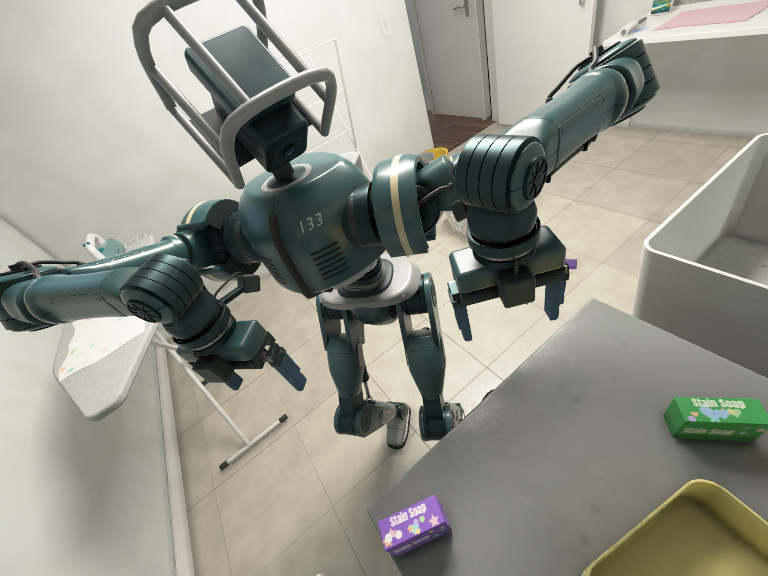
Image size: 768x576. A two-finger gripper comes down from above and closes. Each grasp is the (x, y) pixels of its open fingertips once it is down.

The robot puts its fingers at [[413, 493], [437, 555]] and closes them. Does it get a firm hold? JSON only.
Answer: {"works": true}

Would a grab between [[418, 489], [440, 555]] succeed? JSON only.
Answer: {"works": true}

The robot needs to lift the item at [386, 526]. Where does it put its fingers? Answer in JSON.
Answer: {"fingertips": [[409, 504], [423, 550]]}

